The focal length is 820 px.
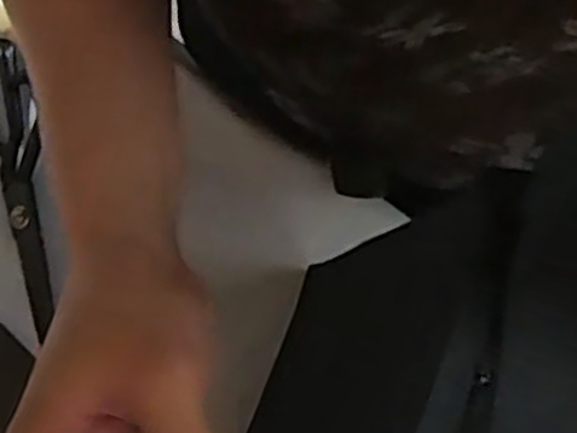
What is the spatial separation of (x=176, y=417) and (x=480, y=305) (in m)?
0.103

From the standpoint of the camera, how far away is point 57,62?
0.331 metres

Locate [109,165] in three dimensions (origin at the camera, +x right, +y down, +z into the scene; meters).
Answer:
(-0.066, -0.019, 0.295)

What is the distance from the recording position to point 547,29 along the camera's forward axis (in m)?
0.290

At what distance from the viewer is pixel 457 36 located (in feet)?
0.980

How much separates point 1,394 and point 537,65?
0.429 metres

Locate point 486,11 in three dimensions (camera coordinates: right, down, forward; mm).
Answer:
(63, -67, 283)

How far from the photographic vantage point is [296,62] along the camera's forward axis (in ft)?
1.125

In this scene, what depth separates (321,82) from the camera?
0.356 meters

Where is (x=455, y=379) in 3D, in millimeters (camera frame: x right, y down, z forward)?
(50, 51, 269)

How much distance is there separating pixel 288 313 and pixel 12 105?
9.91 inches

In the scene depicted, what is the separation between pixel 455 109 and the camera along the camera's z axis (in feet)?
1.187

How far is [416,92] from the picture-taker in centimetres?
34.8

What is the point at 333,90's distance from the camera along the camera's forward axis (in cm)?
36.2

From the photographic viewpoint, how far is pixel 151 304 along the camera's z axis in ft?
0.850
